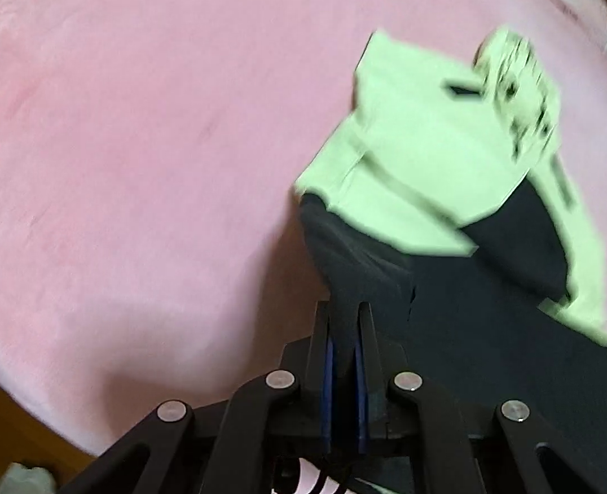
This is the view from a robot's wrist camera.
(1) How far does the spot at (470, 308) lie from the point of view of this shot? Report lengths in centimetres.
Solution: 35.4
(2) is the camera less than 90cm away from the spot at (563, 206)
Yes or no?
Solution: Yes.
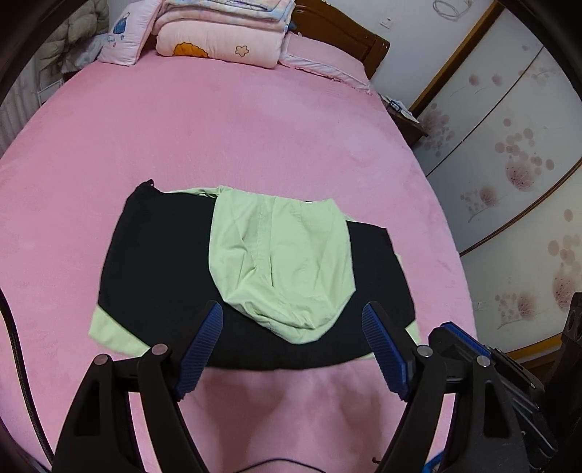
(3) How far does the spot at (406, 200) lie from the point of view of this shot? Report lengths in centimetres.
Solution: 65.6
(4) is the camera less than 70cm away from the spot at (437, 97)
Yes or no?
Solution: No.
